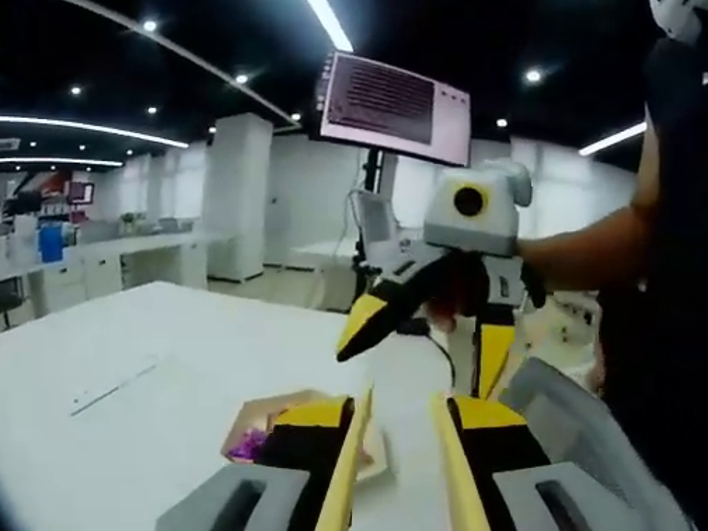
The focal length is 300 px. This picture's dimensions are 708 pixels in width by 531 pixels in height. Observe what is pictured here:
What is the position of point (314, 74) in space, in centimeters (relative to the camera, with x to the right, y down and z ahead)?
(-57.6, -239.1, 317.3)

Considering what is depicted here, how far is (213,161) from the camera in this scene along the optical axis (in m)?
4.087

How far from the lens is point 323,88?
31.64 inches

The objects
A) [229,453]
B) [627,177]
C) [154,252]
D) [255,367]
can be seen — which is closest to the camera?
[229,453]

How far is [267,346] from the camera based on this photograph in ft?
2.132

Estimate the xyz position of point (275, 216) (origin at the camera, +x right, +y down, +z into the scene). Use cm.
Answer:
(-137.5, -84.5, 499.0)

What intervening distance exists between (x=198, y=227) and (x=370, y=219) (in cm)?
428.4

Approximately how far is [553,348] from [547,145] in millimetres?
3560

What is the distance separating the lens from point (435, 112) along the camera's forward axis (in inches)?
37.17

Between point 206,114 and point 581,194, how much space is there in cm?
644.6

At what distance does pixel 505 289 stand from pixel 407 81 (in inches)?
37.71

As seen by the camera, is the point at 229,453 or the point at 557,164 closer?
the point at 229,453

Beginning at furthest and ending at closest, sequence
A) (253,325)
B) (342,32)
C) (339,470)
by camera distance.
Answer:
(342,32) → (253,325) → (339,470)

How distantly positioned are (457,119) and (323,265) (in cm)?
176.1

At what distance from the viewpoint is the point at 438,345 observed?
654 millimetres

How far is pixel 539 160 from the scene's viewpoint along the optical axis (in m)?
3.951

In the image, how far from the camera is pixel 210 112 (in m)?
4.039

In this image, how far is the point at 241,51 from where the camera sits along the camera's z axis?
8.335 feet

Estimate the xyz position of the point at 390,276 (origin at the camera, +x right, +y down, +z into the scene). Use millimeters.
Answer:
(28, 9, 229)

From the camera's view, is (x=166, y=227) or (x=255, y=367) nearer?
(x=255, y=367)

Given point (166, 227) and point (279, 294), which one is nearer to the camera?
point (279, 294)

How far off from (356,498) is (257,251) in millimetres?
4586

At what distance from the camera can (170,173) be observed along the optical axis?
4.869 metres
